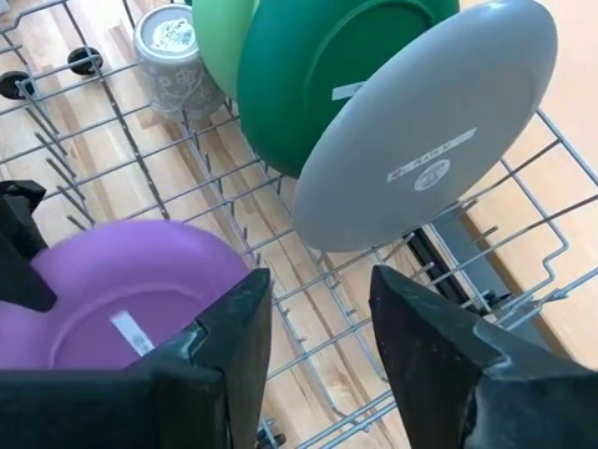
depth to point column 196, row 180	524 millimetres
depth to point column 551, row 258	526 millimetres
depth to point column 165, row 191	514 millimetres
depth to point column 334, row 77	355 millimetres
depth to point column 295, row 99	354 millimetres
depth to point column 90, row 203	497 millimetres
